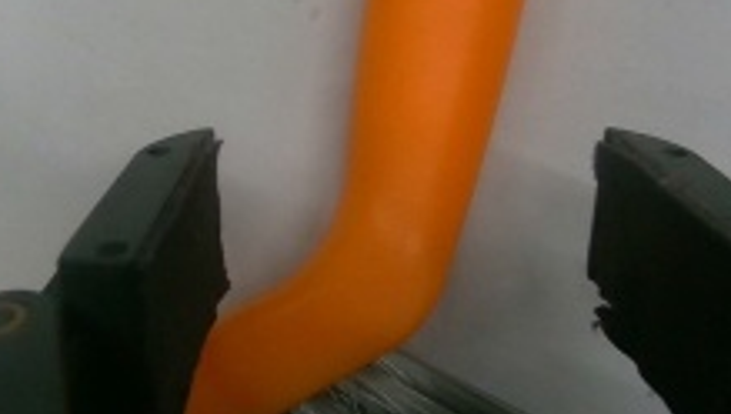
what is distance of the surface at (348, 25) to the camera About 0.121 metres from the camera.
How much is the distance from the surface at (482, 258) to the surface at (342, 71)? Roughly 0.039 metres.
Let me know the depth of the surface at (295, 198). I'd estimate 0.121 metres.
Measure how far the surface at (58, 218) and the surface at (295, 198) are from each other. approx 0.040 metres
What's the depth to the surface at (175, 148)? Maybe 0.090 metres.
Please compute the straight-line distance between the surface at (175, 148) and the surface at (1, 205). Just about 0.049 metres.
i need the depth for the surface at (342, 71) 0.121 metres, roughly.
